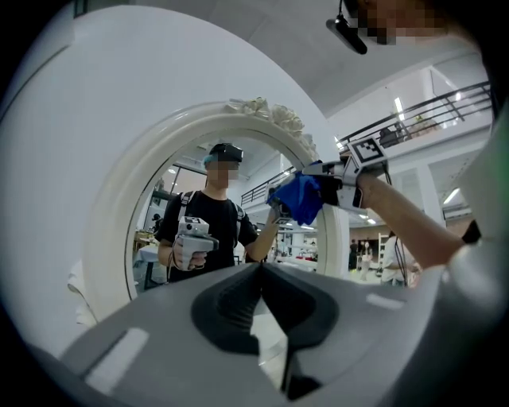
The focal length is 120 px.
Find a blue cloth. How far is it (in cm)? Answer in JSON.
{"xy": [299, 194], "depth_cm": 28.0}
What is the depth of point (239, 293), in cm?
7.4
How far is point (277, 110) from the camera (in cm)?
23.6
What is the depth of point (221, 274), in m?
0.08
